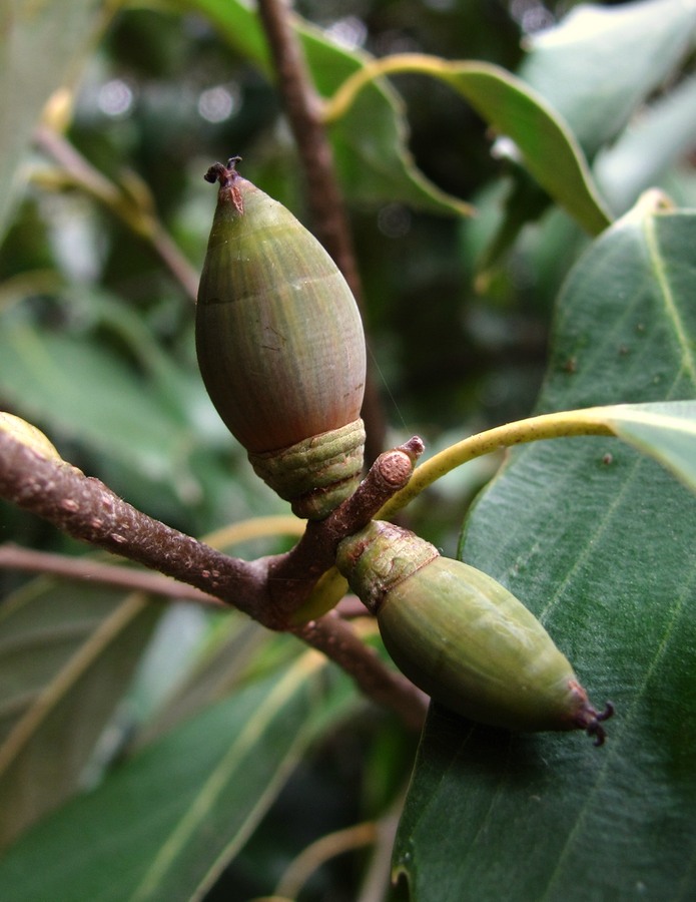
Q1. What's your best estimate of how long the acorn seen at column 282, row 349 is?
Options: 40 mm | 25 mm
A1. 25 mm

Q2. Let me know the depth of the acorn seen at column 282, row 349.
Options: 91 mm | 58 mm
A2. 91 mm

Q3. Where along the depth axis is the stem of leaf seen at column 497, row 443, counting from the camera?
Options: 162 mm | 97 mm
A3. 97 mm

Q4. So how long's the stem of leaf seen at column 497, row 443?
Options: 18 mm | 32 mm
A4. 18 mm

